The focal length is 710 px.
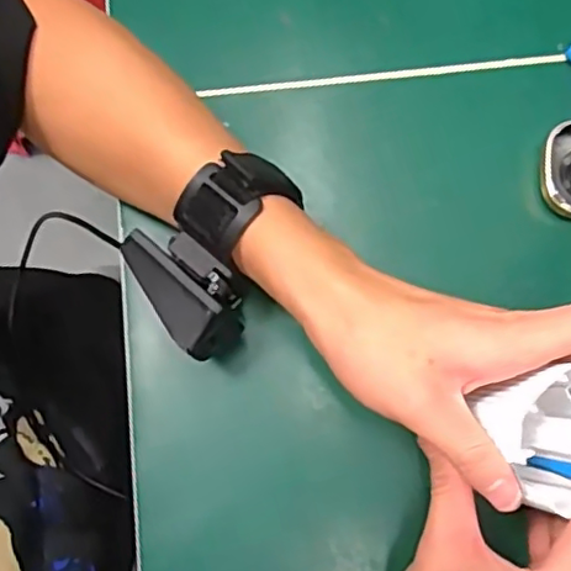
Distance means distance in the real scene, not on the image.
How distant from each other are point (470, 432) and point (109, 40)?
0.25 metres

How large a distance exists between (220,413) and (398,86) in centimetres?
21.0

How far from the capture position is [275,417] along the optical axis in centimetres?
37.9

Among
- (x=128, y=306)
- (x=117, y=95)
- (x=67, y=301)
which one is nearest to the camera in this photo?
(x=117, y=95)

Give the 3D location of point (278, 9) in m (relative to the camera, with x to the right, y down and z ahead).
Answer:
(-0.004, -0.161, 0.421)

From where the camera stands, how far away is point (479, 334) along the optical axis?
0.28 meters

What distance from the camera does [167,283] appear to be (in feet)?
1.14

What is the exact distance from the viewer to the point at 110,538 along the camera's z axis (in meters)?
0.48

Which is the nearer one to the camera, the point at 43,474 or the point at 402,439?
the point at 402,439

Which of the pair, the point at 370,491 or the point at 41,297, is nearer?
the point at 370,491

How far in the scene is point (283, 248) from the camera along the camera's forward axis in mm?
317

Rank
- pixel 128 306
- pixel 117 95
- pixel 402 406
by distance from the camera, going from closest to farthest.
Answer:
pixel 402 406 → pixel 117 95 → pixel 128 306

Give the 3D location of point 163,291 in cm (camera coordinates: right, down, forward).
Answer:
(-5.8, 0.3, 34.7)

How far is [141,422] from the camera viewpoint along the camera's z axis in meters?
0.38

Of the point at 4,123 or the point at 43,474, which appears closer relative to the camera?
the point at 4,123

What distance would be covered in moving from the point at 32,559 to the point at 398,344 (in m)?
0.30

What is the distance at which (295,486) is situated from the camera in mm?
373

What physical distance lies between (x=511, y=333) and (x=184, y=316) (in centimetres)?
14.9

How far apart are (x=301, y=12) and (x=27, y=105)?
0.543ft

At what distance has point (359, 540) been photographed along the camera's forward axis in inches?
14.19

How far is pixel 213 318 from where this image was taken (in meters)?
0.33

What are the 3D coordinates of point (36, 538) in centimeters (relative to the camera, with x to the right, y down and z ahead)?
(-15.3, 15.7, 44.9)

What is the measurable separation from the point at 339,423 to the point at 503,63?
0.738ft
